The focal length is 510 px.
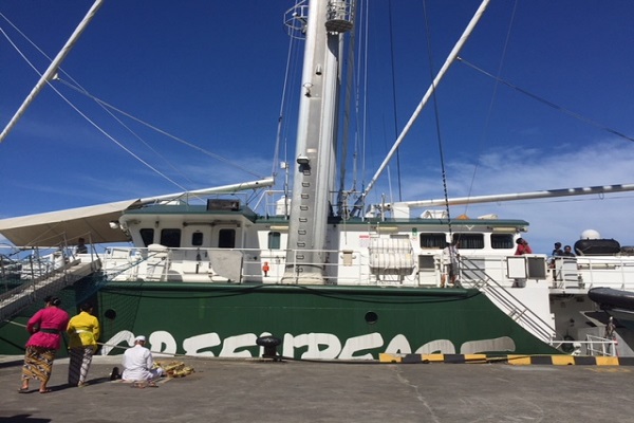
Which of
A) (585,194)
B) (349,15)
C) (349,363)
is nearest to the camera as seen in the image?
(349,363)

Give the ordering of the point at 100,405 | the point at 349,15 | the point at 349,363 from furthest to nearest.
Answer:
1. the point at 349,15
2. the point at 349,363
3. the point at 100,405

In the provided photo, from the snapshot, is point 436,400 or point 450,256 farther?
point 450,256

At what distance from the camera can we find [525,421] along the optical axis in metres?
6.10

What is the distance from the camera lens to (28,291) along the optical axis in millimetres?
12039

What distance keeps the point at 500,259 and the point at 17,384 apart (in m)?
12.2

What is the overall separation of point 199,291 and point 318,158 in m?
4.97

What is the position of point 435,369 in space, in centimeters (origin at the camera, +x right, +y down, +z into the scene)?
(251, 333, 1079)

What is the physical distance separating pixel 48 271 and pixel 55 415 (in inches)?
308

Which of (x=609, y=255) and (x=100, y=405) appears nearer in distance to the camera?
(x=100, y=405)

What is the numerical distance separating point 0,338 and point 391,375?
984 centimetres

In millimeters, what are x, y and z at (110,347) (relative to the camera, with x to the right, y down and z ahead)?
(-5327, 3501, 13188)

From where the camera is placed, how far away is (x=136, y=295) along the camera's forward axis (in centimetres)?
1345

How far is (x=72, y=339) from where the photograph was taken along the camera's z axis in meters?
8.75

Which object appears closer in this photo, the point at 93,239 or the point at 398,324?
the point at 398,324

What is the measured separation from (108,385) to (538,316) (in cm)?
1055

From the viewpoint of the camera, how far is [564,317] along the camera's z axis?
14.8 meters

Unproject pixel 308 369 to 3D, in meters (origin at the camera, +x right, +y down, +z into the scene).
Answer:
(-0.19, 3.33, 10.78)

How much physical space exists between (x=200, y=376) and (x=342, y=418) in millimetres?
4312

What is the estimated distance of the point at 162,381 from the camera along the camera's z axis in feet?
30.0

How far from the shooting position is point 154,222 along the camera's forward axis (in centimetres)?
1628

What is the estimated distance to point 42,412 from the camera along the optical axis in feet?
21.0

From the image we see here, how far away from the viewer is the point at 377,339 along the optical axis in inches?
516
